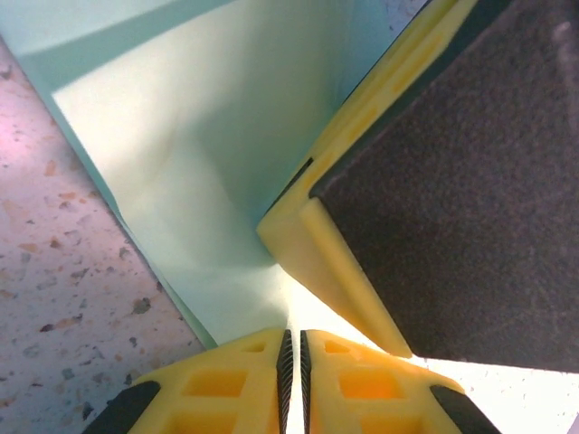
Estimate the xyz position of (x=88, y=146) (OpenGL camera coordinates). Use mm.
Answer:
(-40, 14, -69)

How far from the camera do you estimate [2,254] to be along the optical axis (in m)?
0.063

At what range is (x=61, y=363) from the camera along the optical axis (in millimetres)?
69

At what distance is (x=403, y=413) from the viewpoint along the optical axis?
5.5 cm

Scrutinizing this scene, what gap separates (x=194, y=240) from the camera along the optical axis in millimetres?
81

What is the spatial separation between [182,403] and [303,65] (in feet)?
0.269

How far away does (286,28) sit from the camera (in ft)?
0.295

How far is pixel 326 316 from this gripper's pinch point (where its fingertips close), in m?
0.014

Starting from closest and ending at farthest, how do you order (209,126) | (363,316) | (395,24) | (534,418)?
(363,316)
(209,126)
(395,24)
(534,418)

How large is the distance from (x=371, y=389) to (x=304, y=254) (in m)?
0.031

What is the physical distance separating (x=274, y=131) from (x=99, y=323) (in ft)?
0.193

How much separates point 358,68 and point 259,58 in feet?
0.107

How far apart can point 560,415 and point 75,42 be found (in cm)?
25.7

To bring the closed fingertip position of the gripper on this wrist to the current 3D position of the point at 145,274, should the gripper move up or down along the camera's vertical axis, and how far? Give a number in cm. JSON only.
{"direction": "up", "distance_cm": 2.2}

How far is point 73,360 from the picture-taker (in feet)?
0.229

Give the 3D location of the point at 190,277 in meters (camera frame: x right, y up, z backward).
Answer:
(-0.023, -0.014, -0.081)

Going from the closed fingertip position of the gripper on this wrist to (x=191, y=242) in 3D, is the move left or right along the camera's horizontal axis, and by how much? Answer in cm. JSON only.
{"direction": "left", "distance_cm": 2.4}

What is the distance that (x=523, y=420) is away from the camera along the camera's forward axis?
0.164 metres

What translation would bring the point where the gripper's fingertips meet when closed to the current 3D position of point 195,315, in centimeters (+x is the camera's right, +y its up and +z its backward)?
(-2.3, 1.1, 1.1)

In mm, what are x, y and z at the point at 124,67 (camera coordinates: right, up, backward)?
(-34, 31, -71)

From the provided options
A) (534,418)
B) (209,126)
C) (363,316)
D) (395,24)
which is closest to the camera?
(363,316)

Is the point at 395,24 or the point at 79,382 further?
the point at 395,24

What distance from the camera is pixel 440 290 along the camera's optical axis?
0.051 metres

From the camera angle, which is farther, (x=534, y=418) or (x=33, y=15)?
(x=534, y=418)

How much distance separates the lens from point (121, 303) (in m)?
0.074
